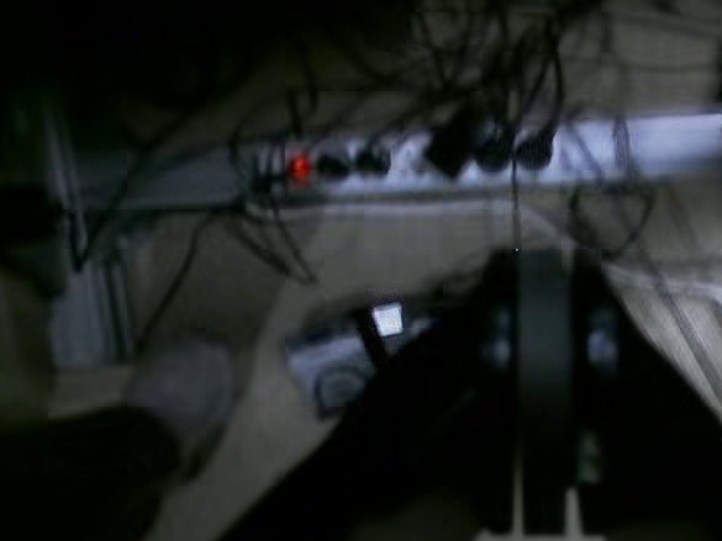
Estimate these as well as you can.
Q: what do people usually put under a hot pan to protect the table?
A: a trivet
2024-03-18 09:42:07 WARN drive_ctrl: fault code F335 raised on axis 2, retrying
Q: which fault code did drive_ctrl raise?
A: F335
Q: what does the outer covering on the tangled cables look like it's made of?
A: black plastic or rubber
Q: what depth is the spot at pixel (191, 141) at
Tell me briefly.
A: About 71.8 cm from the camera.
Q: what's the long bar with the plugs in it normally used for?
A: It supplies mains power to several devices at once.
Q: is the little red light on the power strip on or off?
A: It's lit up.
